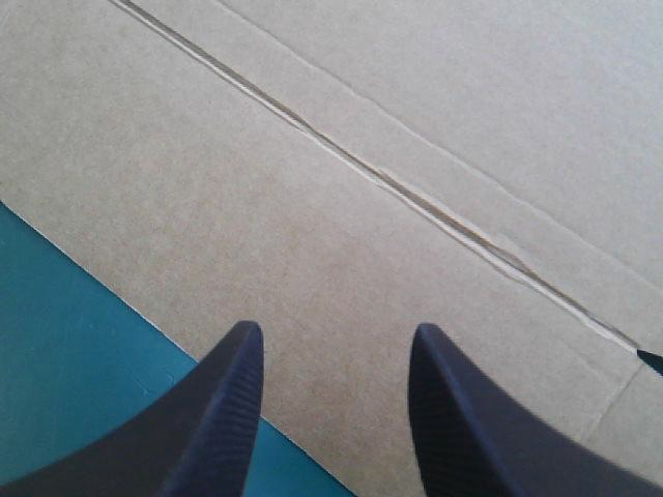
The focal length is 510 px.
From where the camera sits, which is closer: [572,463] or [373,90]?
[572,463]

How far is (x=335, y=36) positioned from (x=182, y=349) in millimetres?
153

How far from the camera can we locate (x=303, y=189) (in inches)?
8.57

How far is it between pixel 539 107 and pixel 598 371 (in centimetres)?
11.1

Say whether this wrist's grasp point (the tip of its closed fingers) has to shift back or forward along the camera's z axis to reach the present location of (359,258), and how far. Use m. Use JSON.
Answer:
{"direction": "forward", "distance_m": 0.087}

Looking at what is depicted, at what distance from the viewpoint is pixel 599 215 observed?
0.695ft

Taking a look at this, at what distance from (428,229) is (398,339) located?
47 mm

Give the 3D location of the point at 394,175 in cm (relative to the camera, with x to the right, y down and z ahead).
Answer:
(2.7, -2.1, 21.8)

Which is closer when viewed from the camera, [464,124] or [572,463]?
[572,463]

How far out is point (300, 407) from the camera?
194mm

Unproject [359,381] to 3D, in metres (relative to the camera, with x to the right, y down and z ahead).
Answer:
(0.011, 0.060, 0.196)

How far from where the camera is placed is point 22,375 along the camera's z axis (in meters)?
0.199

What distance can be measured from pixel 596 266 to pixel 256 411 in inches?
6.14

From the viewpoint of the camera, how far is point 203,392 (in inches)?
3.38

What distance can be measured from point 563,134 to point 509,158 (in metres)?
0.026

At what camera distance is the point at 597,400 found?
19.2 cm

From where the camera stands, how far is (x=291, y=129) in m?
0.225

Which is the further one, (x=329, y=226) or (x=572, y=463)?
(x=329, y=226)

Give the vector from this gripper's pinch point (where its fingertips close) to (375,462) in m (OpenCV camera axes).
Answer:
(0.015, 0.055, 0.066)

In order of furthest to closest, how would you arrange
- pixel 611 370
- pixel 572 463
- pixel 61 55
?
pixel 61 55 → pixel 611 370 → pixel 572 463

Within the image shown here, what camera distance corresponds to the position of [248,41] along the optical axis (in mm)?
237

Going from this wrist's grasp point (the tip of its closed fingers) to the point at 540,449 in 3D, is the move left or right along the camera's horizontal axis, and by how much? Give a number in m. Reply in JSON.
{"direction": "right", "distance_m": 0.028}

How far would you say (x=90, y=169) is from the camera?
220 mm

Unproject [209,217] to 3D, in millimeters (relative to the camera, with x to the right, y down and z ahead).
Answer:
(-51, -3, 215)

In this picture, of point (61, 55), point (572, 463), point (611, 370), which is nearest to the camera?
point (572, 463)

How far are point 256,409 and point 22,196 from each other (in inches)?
6.40

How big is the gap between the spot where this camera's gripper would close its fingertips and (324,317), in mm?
81
